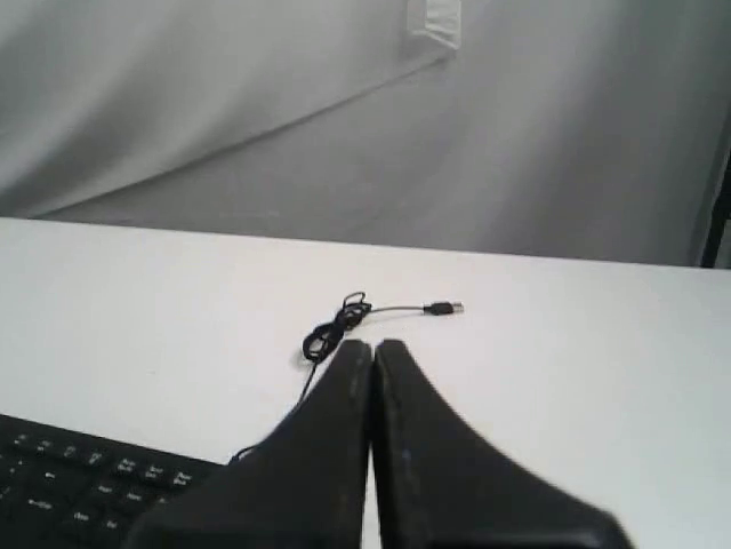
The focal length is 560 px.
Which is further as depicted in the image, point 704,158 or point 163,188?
point 163,188

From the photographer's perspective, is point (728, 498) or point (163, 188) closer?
point (728, 498)

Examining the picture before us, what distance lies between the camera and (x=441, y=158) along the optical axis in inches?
40.44

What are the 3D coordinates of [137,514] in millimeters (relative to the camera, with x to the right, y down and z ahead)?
(-126, 144, 314)

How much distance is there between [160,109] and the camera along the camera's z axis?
3.409 feet

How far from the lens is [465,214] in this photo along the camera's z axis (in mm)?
1067

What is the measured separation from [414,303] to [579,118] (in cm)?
57.4

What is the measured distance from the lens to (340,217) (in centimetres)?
110.7

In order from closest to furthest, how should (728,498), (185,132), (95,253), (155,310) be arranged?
1. (728,498)
2. (155,310)
3. (95,253)
4. (185,132)

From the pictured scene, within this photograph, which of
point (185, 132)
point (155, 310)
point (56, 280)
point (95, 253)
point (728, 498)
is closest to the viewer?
point (728, 498)

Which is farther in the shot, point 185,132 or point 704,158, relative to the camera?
point 185,132

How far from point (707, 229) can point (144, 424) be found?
37.48 inches

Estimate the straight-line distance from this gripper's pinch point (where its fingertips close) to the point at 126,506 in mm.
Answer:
264

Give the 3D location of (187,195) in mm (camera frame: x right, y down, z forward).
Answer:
(-354, -116, 1131)

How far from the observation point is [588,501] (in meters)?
0.351

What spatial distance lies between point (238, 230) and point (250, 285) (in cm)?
56.8

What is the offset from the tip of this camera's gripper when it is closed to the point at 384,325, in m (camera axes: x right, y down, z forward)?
(0.017, 0.035, 0.413)

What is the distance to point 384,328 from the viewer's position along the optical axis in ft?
1.735

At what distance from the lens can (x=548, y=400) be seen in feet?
1.434

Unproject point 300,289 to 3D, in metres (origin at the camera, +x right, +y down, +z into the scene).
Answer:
(-0.068, 0.040, 0.599)

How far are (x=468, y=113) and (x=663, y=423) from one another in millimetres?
680

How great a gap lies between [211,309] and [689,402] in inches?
16.71

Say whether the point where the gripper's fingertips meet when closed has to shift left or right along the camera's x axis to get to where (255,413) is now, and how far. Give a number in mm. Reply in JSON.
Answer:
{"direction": "left", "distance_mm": 83}

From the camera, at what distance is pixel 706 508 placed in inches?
13.64

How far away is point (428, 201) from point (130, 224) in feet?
2.025

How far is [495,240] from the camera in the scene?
1.080m

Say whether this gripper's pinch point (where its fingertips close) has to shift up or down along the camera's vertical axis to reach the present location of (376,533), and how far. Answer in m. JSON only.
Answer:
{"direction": "down", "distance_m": 0.129}
